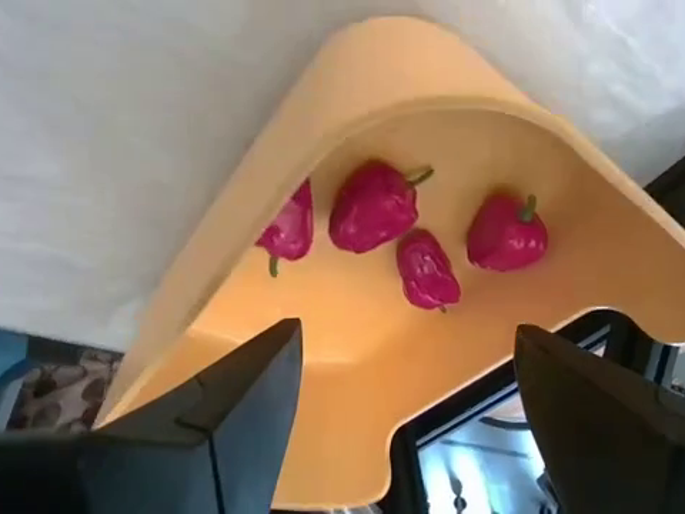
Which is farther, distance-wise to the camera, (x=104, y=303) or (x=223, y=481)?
(x=104, y=303)

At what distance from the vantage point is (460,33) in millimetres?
137

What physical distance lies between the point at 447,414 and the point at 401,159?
0.156 metres

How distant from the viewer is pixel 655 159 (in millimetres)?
177

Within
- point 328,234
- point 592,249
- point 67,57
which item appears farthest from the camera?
point 328,234

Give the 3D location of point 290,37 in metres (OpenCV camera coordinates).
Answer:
(-0.015, -0.065, 0.138)

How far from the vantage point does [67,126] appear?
0.504 ft

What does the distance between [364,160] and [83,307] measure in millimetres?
150

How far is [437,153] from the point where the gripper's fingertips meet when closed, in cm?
8.3

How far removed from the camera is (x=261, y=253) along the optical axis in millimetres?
199

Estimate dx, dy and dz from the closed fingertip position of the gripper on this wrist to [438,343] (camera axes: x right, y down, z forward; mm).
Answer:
(29, 23, 112)

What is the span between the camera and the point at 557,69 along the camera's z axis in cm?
14.8

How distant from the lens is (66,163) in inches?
6.44

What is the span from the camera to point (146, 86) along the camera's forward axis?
146mm

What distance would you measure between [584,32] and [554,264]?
84 millimetres

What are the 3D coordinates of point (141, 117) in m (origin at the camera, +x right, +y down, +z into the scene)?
(-0.064, -0.045, 0.153)

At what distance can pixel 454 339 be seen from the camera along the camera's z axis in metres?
0.212

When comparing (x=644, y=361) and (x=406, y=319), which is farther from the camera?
(x=406, y=319)

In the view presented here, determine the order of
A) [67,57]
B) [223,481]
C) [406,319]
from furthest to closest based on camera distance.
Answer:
[406,319] → [67,57] → [223,481]

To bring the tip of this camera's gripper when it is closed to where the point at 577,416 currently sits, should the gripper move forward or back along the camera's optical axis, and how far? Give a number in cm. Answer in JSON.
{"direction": "back", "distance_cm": 3.1}

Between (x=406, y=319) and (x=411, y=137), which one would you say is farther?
(x=406, y=319)

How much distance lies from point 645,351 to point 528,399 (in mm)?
109

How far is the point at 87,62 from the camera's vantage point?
13.9cm

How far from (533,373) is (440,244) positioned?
111 mm

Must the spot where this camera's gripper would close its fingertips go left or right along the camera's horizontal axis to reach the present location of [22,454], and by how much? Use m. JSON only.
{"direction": "left", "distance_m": 0.042}

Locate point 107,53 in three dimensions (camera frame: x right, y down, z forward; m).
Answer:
(-0.068, -0.059, 0.138)

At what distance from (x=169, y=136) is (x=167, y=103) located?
12 millimetres
